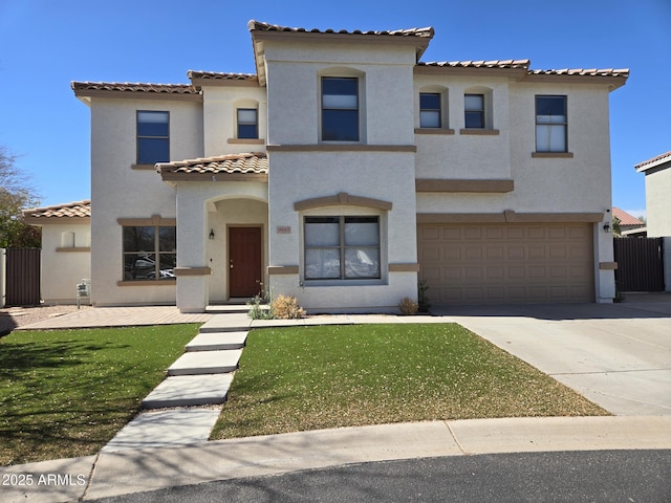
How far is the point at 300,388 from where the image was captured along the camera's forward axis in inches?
228

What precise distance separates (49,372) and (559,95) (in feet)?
48.4

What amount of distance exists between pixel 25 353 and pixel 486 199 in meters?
11.8

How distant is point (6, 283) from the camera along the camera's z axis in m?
15.4

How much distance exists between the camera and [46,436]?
173 inches

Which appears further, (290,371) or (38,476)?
(290,371)

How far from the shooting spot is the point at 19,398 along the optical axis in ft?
18.1

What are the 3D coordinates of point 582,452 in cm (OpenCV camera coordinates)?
(226, 184, 408)

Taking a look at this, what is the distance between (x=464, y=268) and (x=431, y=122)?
14.8 ft

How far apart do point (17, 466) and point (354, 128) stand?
1039cm

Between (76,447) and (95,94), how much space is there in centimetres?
1295

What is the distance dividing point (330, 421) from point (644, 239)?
17.8 metres

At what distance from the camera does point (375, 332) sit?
926cm

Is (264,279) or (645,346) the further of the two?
(264,279)

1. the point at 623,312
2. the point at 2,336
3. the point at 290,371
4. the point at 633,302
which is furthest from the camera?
the point at 633,302

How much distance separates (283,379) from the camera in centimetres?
618

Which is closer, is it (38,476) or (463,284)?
(38,476)

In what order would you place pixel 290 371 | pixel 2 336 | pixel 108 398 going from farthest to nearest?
pixel 2 336 → pixel 290 371 → pixel 108 398

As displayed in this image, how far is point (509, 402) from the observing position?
5242 mm

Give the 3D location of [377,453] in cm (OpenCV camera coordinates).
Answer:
(39, 184, 406)

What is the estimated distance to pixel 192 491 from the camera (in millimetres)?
3447

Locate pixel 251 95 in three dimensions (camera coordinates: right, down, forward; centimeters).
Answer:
(-275, -507, 1449)

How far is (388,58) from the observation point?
1186 centimetres
